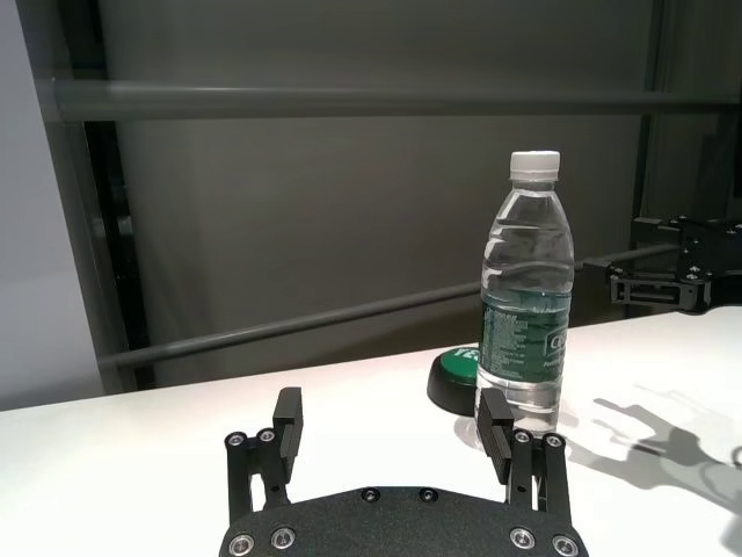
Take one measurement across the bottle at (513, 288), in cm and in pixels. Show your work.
True size ≈ 6.0 cm
Edges: (481, 285), (571, 294)
Apparent size = √((571 - 481)² + (294 - 285)²) = 90 px
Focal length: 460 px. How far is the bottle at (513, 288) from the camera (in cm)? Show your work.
Depth = focal length · true size / apparent size = 460 · 6.0 / 90 = 30.7 cm
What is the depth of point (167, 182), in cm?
78.7
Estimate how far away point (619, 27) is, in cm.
111.4
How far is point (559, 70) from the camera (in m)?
1.07
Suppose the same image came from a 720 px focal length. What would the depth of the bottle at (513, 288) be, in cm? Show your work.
Depth = focal length · true size / apparent size = 720 · 6.0 / 90 = 48.0 cm
